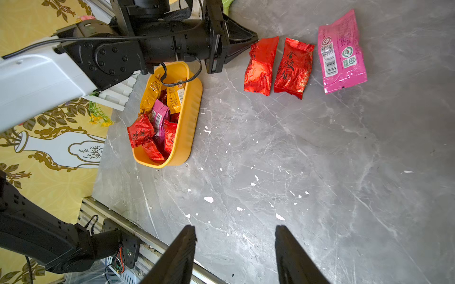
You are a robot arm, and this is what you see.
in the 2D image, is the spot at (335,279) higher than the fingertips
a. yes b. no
b
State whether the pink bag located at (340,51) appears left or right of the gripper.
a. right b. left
a
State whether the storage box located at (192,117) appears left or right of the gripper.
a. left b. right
a
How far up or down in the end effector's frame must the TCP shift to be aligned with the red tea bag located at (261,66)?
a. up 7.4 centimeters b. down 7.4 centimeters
a
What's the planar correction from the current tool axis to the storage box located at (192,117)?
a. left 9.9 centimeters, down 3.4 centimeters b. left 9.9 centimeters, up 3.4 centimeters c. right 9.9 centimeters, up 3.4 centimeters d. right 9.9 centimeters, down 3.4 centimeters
a
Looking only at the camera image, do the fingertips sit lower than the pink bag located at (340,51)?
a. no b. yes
b
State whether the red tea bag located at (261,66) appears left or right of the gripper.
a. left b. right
b
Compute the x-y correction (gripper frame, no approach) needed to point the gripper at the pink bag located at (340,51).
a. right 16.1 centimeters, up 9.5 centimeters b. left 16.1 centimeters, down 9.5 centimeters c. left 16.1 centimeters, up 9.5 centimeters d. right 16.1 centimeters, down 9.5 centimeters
a
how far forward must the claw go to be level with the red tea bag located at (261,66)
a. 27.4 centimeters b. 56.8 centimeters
a
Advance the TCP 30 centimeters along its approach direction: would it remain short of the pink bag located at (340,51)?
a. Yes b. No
b
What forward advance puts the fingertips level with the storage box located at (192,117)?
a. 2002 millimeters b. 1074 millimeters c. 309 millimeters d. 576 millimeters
c
